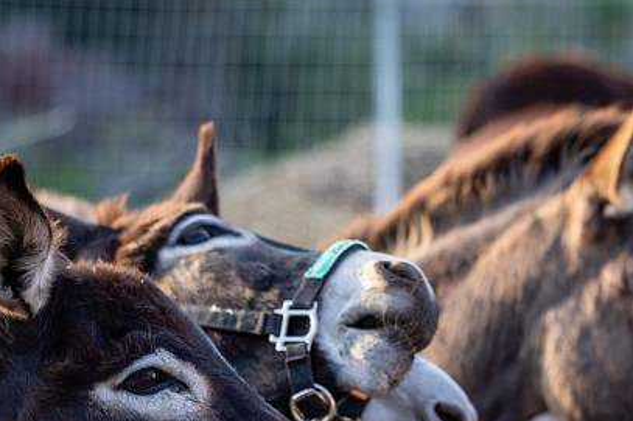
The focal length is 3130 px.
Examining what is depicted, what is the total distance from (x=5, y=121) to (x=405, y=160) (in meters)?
3.33

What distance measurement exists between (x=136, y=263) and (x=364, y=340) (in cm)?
62

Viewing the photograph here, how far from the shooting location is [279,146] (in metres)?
21.7

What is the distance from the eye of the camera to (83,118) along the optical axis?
70.8 ft

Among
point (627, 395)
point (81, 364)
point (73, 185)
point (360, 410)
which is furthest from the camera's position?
point (73, 185)

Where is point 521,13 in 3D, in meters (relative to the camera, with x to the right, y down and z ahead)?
(1.50, -1.45, 22.93)

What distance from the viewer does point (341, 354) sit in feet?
17.7

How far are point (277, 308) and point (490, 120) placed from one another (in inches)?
316

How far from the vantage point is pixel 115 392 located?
459 cm

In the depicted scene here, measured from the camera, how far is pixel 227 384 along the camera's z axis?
15.1 feet

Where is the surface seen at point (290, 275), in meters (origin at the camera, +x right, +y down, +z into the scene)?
(-0.05, 0.12, 5.62)

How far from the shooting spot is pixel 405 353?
5416 mm

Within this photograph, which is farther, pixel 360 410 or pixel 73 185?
pixel 73 185

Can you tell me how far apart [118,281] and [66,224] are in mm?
1097

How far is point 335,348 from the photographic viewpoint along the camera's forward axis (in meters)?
5.39

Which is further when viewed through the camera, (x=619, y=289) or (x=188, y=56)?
(x=188, y=56)

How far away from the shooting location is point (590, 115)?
8142mm

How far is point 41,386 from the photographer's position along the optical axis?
4657mm

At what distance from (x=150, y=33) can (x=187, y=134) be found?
2.40ft

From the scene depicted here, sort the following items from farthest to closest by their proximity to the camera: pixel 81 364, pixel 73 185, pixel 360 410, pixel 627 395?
pixel 73 185 > pixel 627 395 > pixel 360 410 > pixel 81 364

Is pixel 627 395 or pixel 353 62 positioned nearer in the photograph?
pixel 627 395

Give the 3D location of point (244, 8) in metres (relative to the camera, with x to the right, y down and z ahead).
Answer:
(-0.48, -1.35, 20.94)

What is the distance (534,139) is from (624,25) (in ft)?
48.3
